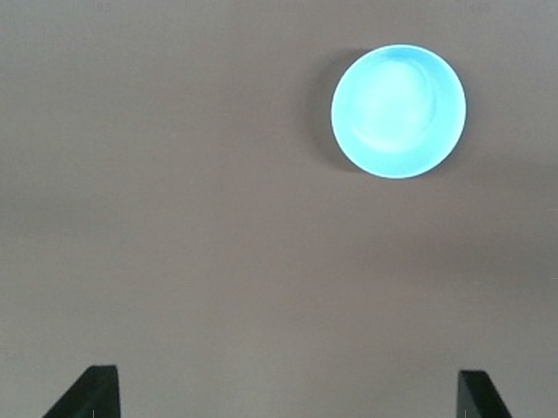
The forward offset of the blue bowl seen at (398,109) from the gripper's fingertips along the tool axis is 0.40 meters.
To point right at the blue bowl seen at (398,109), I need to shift 0.08 meters right and 0.08 meters up.
